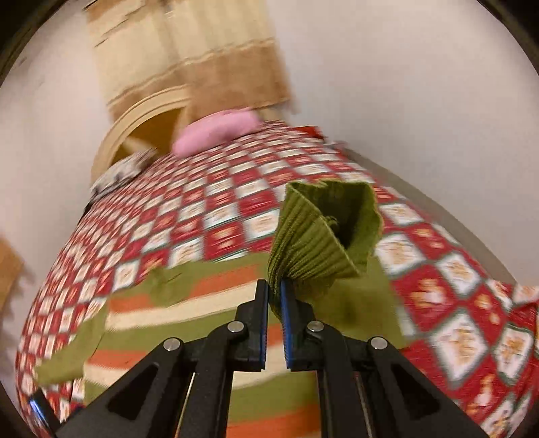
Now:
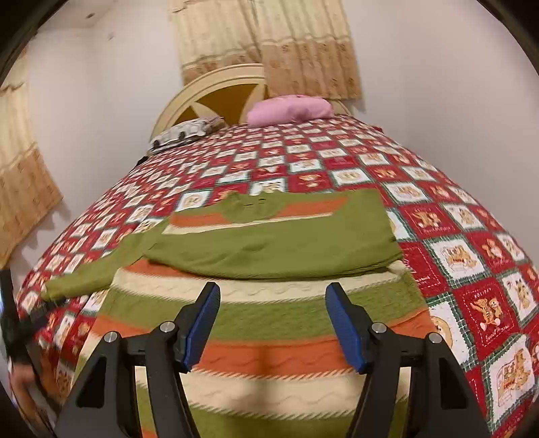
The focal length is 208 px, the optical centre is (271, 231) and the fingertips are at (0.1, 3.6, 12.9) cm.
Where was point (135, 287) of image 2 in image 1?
[100, 379]
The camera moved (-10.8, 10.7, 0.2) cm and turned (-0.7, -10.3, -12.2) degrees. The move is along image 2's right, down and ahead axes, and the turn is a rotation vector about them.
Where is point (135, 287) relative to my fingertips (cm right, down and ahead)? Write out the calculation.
In image 1: (100, 379)
Lens distortion: too large to triangulate
Depth by eye ≈ 24.9 cm
Right of the camera ≈ -20.0 cm
Down from the camera ≈ 8.2 cm
From the fingertips = (right, down, depth) - fingertips = (-20.0, 8.2, 24.9) - (0.1, 3.6, 12.9) = (-20.1, 4.6, 12.0) cm
Would closing now pinch that exact spot? no
